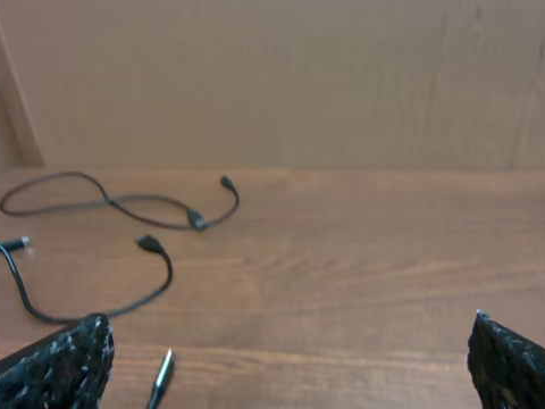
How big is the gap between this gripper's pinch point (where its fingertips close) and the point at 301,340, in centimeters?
23.0

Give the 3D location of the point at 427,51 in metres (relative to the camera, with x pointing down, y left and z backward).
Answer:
(-0.223, -0.227, -0.524)

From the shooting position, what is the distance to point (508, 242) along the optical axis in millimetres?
408

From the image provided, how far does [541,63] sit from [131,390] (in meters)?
0.647

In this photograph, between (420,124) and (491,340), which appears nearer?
(491,340)

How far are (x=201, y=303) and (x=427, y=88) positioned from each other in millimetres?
450

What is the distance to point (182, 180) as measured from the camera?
61.3 centimetres

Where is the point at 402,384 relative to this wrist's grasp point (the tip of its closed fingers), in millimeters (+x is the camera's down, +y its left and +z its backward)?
(100, -91, -172)

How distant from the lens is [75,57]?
0.595m

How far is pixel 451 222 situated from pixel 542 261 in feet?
0.355

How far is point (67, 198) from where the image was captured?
22.66 inches

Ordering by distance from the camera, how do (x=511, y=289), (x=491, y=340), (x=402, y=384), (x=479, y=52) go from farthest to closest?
(x=479, y=52) > (x=511, y=289) > (x=402, y=384) > (x=491, y=340)

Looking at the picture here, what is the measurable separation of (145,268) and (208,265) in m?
0.067

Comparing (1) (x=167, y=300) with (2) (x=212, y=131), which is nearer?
(1) (x=167, y=300)

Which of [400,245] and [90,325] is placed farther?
[400,245]

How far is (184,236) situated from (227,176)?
159 millimetres

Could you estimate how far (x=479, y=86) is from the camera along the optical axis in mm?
536

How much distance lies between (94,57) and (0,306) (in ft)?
1.295

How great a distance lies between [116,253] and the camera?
1.440 feet

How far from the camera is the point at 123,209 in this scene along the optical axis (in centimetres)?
52.9

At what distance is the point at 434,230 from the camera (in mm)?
441

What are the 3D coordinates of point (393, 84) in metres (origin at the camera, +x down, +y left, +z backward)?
(-0.183, -0.185, -0.551)

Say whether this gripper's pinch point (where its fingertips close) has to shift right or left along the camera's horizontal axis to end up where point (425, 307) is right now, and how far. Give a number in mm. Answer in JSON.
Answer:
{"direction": "right", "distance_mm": 136}

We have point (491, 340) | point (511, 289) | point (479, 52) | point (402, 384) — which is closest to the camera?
point (491, 340)

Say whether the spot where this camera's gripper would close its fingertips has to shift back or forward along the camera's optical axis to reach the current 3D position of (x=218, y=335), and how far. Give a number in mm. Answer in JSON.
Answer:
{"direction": "forward", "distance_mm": 225}

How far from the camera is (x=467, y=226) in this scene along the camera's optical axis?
442 mm

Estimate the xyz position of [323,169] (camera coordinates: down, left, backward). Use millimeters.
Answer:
(-58, -85, -615)
